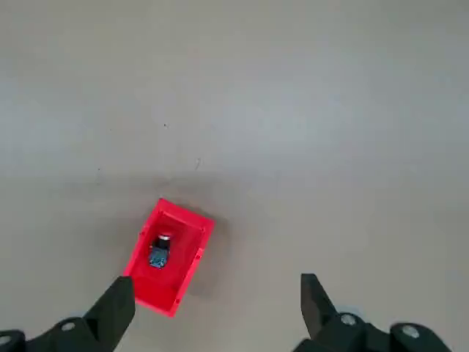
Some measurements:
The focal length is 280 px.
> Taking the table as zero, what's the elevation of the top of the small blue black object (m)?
0.032 meters
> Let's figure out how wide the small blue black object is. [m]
0.035 meters
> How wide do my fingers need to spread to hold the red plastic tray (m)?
0.113 meters
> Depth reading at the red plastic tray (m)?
0.547 meters
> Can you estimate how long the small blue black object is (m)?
0.060 meters
